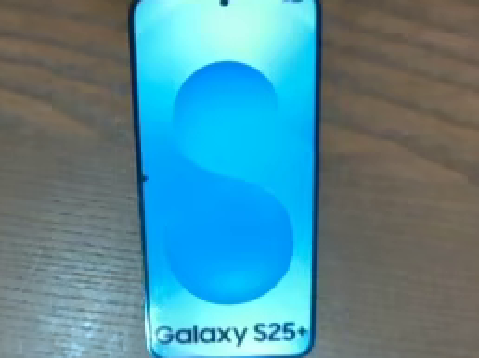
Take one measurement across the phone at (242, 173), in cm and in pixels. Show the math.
Actual span ~ 7.5 cm
Edges: (138, 173), (316, 173)
Span in the image = 316 - 138 = 178 px
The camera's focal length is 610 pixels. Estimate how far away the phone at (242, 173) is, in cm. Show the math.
Depth = focal length * actual span / span in the image = 610 * 7.5 / 178 = 25.7 cm
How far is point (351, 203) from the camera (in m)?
0.266
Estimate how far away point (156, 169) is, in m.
0.254
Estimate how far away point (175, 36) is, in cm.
23.9
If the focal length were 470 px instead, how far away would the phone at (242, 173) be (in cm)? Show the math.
Depth = focal length * actual span / span in the image = 470 * 7.5 / 178 = 19.8 cm
